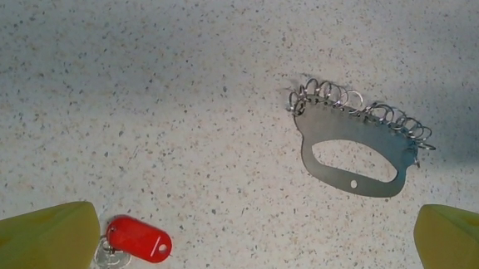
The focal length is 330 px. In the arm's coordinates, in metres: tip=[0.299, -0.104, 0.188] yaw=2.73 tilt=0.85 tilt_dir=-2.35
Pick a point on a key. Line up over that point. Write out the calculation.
Key: pixel (139, 237)
Where the gripper would land: (170, 207)
Error right in the picture ≈ -0.021 m
Error up in the picture ≈ -0.021 m
Picture right, in the arm's axes = (cos(yaw), sin(yaw)) = (cos(2.73), sin(2.73)) = (-0.916, 0.400)
Picture up, in the arm's axes = (-sin(yaw), cos(yaw)) = (-0.400, -0.916)
Move = error right × picture right + error up × picture up = -0.021 × (-0.916, 0.400) + (-0.021) × (-0.400, -0.916) = (0.028, 0.011) m
Goal = tip + move = (0.299, -0.104) + (0.028, 0.011) = (0.327, -0.093) m
Distance to move = √(0.028² + 0.011²) = 0.030 m
Already lined up (within 0.02 m)? 0.030 ≥ 0.02, so no
